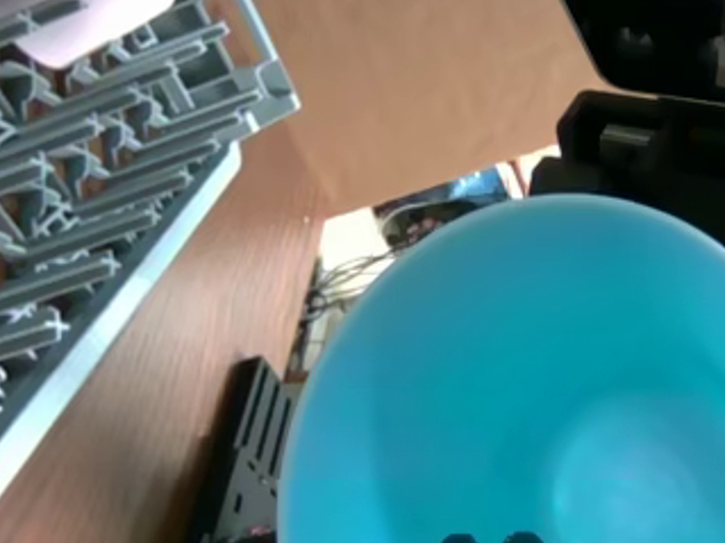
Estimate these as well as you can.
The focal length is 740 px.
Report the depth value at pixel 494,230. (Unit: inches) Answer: 4.2 inches
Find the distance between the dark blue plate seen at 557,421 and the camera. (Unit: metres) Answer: 0.126 metres
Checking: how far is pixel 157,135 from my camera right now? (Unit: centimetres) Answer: 61.0 centimetres
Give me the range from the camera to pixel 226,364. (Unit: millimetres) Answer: 630 millimetres
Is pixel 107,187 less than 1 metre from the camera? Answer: Yes
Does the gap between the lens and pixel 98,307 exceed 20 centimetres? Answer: Yes
